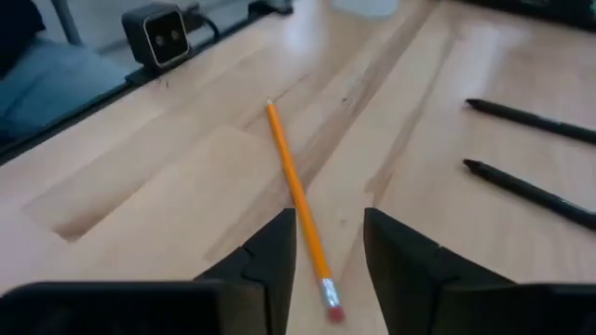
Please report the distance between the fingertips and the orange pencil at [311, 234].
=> 8 cm
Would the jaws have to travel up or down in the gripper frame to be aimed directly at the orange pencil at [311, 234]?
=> Down
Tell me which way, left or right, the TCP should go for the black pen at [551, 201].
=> Right
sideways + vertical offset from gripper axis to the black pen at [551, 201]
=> 17 cm to the right, 4 cm down
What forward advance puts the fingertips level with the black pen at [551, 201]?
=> 9 cm
